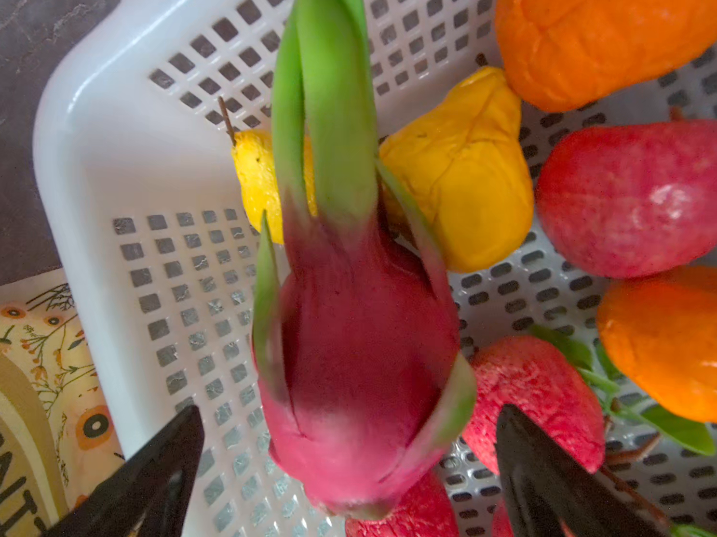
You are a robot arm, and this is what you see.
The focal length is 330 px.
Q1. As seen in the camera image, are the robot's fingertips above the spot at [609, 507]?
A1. Yes

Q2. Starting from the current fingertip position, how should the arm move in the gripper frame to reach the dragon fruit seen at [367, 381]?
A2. Right: 8 mm, then up: 7 mm, then forward: 9 mm

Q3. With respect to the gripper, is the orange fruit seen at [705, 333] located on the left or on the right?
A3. Right

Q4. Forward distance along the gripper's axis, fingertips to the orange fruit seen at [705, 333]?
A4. Approximately 17 mm

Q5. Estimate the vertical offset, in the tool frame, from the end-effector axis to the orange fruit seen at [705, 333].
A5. Up: 17 mm

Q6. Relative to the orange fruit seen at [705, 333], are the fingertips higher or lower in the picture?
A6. Lower

